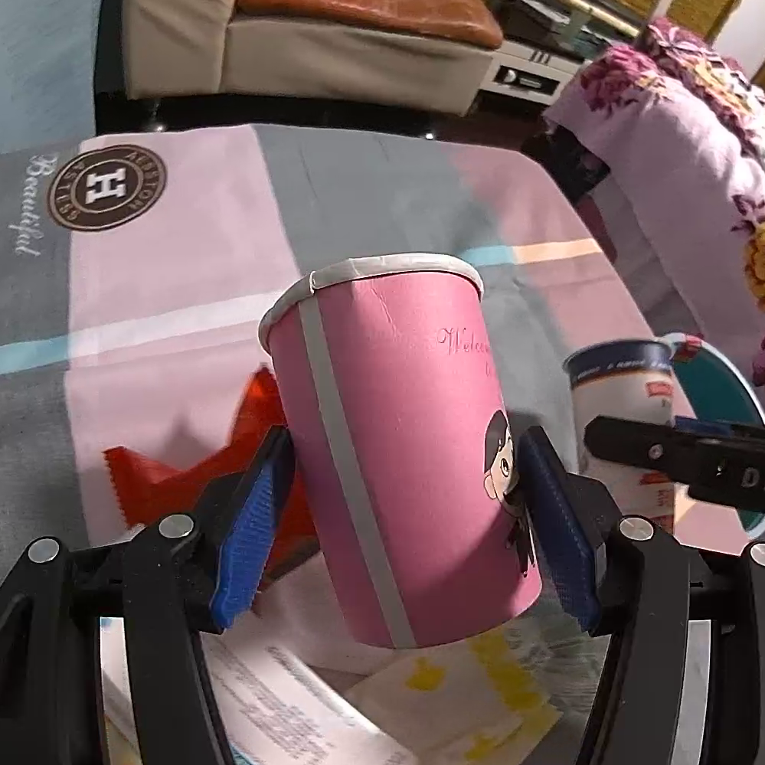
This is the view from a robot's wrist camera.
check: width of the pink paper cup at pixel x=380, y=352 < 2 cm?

no

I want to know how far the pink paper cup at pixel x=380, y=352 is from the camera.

0.097 m

